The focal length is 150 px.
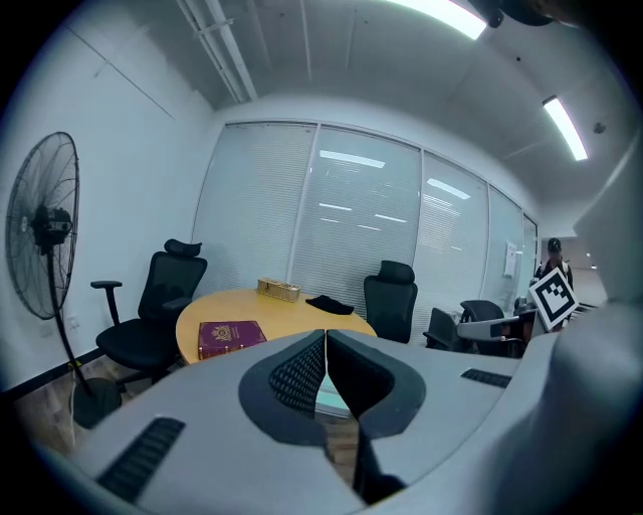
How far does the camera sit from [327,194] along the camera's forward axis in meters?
1.23

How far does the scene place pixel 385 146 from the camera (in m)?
1.21

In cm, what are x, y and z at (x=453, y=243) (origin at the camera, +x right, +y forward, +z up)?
(131.9, 124.0, 13.0)

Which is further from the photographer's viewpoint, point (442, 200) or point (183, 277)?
point (442, 200)

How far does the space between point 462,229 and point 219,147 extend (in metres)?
2.68

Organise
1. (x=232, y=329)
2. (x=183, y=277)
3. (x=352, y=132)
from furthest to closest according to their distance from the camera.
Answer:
(x=352, y=132), (x=183, y=277), (x=232, y=329)

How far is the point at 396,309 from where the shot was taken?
109.6 cm

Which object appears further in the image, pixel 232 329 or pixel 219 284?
pixel 219 284

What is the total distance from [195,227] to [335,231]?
4.474 feet

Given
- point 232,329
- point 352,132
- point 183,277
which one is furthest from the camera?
point 352,132

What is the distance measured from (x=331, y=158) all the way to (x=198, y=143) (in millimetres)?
1353

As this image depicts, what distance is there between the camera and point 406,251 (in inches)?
49.09

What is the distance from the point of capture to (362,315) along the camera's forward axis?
49.64 inches

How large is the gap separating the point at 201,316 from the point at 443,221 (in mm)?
1949

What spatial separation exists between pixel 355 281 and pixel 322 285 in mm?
282

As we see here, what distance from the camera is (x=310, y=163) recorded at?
121.9cm

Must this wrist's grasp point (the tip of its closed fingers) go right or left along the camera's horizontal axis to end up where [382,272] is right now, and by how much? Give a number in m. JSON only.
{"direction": "right", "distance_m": 0.451}

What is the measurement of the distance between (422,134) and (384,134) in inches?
19.76

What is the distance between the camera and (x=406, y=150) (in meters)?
1.21

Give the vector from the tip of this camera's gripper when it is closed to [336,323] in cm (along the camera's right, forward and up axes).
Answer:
(6.9, 68.0, -31.2)

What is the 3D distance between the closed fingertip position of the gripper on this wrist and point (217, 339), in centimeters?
48.2

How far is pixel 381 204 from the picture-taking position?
123.3cm

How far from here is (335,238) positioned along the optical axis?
4.083 feet

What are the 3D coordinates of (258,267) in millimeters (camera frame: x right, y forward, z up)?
(-545, 1249, -88)

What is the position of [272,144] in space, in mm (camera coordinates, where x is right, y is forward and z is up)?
(-468, 1213, 1071)

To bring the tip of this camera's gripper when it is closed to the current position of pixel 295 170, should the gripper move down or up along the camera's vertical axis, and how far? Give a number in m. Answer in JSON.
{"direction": "up", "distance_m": 0.816}

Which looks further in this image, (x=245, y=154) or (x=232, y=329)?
(x=245, y=154)
